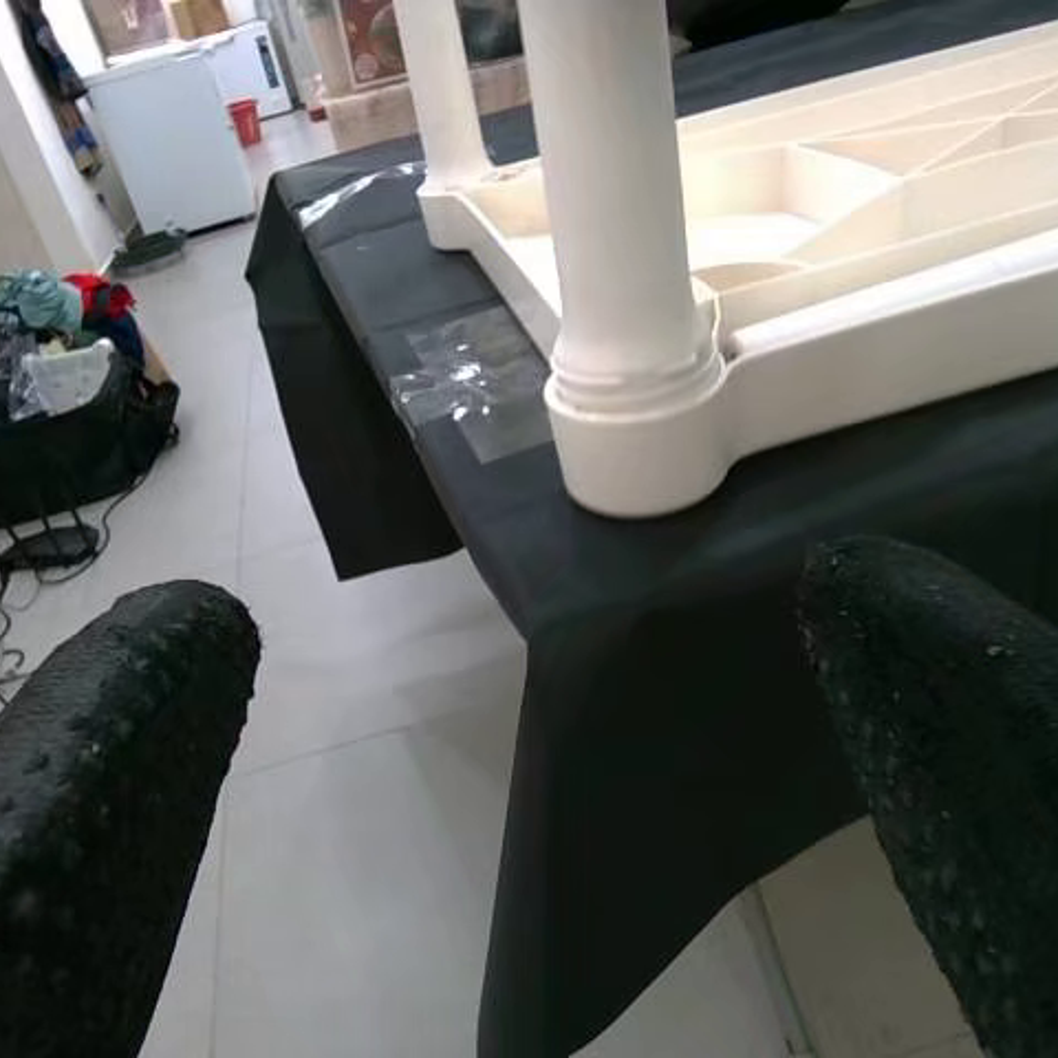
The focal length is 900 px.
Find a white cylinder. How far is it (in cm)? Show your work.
Location: (430, 34)
Edges: (413, 96), (470, 86)
Size in the image = √((470 - 413)² + (96 - 86)²) = 58 px
Real size ≈ 3.4 cm
Depth = focal length · real size / size in the image = 900 · 3.4 / 58 = 52.8 cm
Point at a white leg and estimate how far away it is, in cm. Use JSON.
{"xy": [631, 395], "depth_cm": 26.3}
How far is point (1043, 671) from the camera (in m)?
0.068
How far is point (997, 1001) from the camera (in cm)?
6.7
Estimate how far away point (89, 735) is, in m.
0.069
